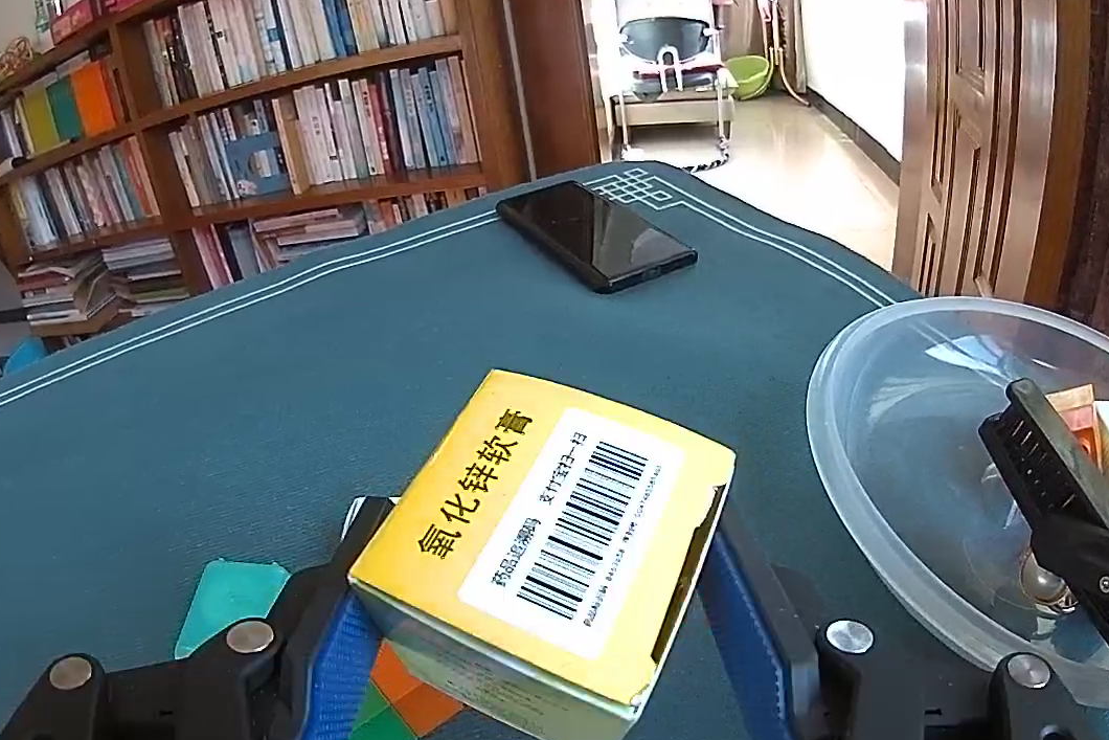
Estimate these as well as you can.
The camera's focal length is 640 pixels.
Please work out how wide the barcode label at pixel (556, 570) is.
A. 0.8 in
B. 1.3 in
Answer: A.
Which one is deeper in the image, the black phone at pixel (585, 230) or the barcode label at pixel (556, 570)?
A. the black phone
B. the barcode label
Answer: A.
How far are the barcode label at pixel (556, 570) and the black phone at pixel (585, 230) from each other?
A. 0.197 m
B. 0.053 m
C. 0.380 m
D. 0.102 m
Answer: C.
